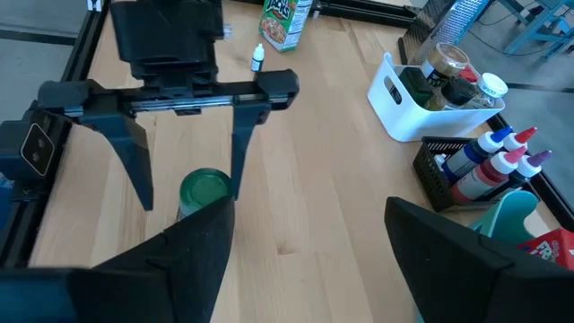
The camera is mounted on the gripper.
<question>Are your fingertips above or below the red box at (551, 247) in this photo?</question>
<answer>In the photo, the fingertips are above the red box at (551, 247).</answer>
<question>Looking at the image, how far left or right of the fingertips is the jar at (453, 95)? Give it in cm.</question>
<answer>It's 23.9 centimetres right.</answer>
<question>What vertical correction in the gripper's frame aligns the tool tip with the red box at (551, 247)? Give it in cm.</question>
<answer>You'd move 12.9 centimetres down.</answer>
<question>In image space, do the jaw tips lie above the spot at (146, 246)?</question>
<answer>Yes.</answer>
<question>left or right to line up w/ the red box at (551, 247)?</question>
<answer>Right!</answer>
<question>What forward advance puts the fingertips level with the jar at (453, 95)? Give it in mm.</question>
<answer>That'd be 342 millimetres.</answer>
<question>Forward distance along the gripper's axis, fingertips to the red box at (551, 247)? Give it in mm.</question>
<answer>Estimated 146 millimetres.</answer>
